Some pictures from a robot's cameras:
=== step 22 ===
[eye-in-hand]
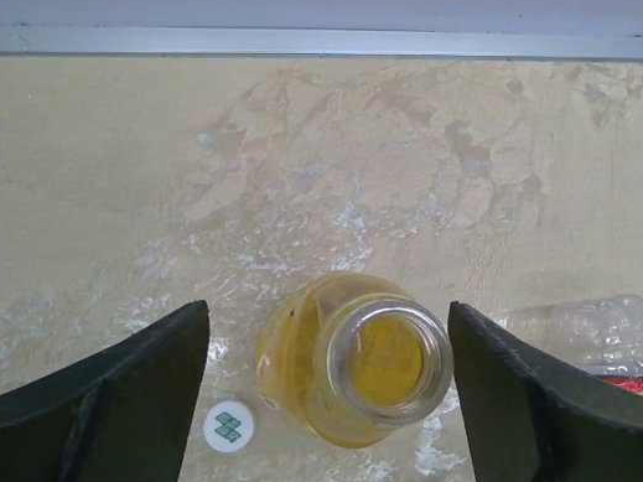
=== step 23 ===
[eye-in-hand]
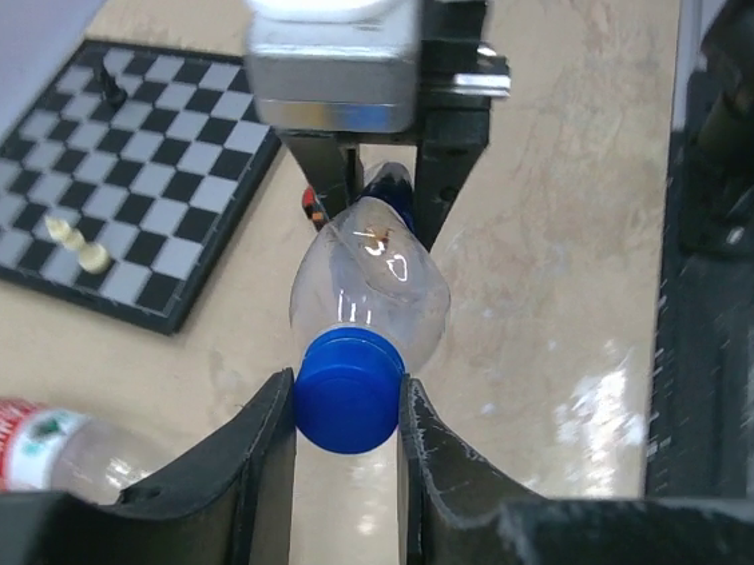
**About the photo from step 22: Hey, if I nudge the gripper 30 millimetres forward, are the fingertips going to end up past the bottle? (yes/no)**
No.

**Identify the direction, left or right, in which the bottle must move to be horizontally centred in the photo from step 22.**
Left.

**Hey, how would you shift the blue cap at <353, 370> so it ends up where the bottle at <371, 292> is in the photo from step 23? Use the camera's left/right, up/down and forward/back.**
Right by 4 millimetres / up by 20 millimetres / forward by 39 millimetres.

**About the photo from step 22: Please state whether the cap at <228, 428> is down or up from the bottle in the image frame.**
Down.

